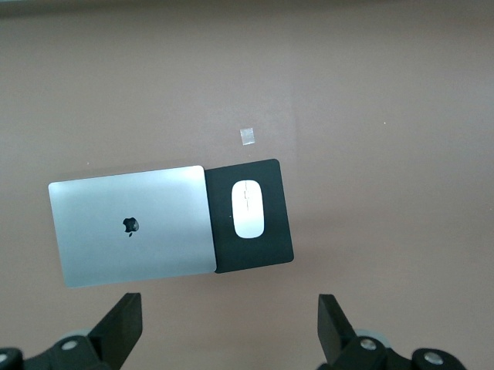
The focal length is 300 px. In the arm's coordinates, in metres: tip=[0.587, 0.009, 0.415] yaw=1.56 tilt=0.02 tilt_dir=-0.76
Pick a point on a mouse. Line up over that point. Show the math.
Mouse: at (248, 208)
Spot straight below the gripper: (247, 198)
Offset right in the picture ≈ 0.001 m
Offset up in the picture ≈ -0.020 m
Picture right, in the arm's axes = (cos(yaw), sin(yaw)) = (cos(1.56), sin(1.56)) = (0.011, 1.000)
Picture up, in the arm's axes = (-sin(yaw), cos(yaw)) = (-1.000, 0.011)
Move = offset right × picture right + offset up × picture up = 0.001 × (0.011, 1.000) + (-0.020) × (-1.000, 0.011) = (0.020, 0.001) m
Target = tip + move = (0.587, 0.009) + (0.020, 0.001) = (0.607, 0.010) m
Distance to move = √(0.020² + 0.001²) = 0.02002 m
Already lined up (within 0.02 m)? 0.02002 ≥ 0.02, so no
